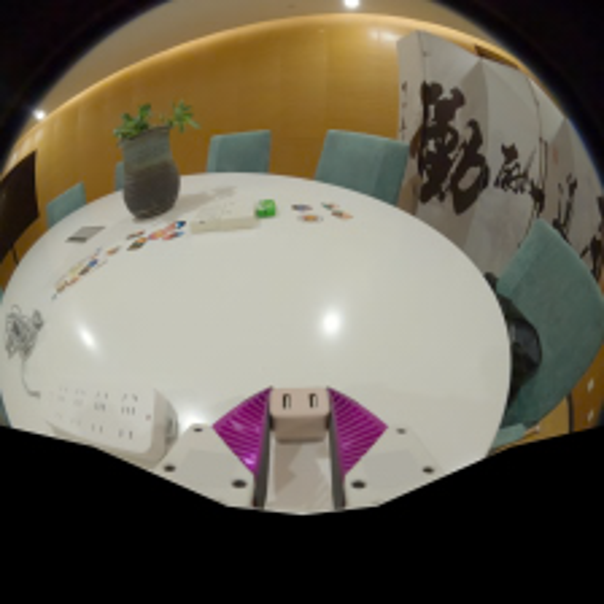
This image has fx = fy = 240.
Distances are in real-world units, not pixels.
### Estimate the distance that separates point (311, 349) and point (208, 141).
Around 2.876 m.

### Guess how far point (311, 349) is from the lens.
Around 0.262 m.

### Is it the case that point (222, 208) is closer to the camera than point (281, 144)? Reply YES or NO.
YES.

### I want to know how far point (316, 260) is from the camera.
Around 0.400 m.

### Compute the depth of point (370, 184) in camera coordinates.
Around 1.001 m.

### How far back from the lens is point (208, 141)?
Around 2.111 m.

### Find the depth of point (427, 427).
Around 0.187 m.

